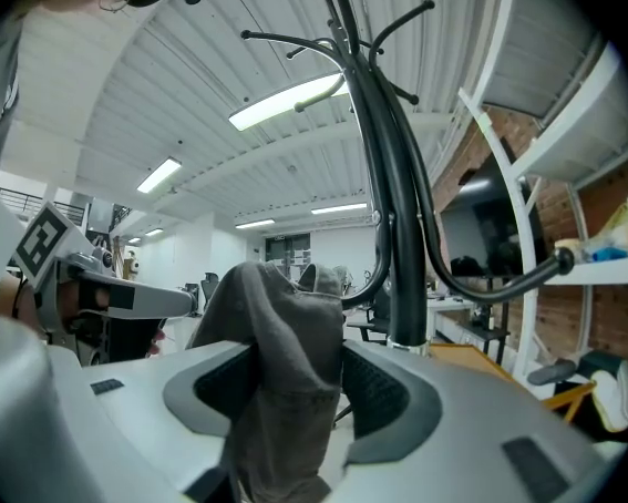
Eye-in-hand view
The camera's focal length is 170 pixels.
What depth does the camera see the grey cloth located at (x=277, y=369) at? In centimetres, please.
about 9.3 cm
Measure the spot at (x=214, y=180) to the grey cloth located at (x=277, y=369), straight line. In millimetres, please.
about 3075 mm
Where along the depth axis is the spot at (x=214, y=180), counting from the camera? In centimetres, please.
about 238.4 cm
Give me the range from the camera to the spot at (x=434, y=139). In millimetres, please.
about 1793 mm
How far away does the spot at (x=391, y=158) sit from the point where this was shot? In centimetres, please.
about 14.5 cm
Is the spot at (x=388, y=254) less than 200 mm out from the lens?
yes
